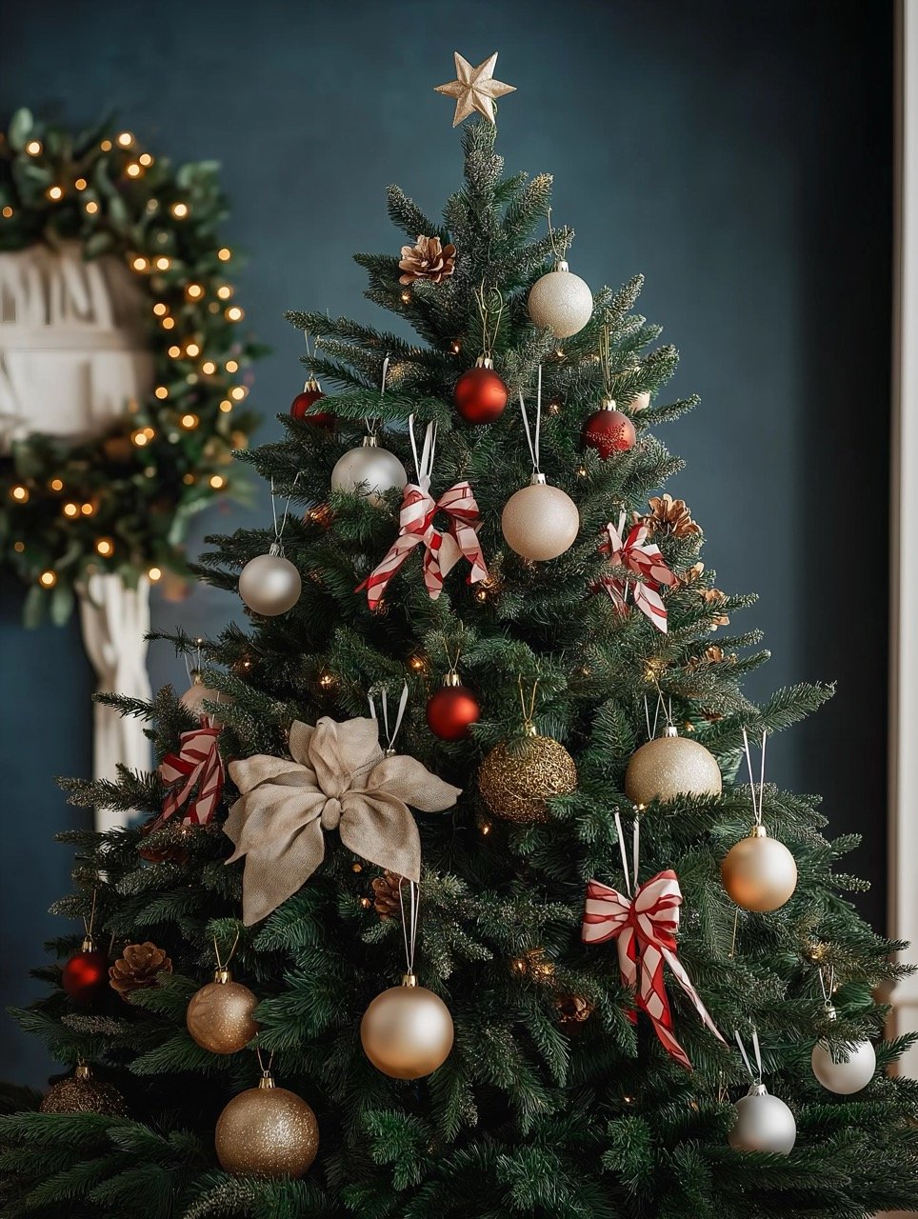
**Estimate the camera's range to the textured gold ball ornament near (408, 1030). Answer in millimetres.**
1342mm.

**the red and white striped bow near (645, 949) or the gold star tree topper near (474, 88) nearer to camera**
The red and white striped bow.

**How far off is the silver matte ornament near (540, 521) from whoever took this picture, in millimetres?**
1433mm.

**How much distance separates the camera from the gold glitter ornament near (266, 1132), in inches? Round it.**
55in.

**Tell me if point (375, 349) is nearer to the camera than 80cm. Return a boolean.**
False

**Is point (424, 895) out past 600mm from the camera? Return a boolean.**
True

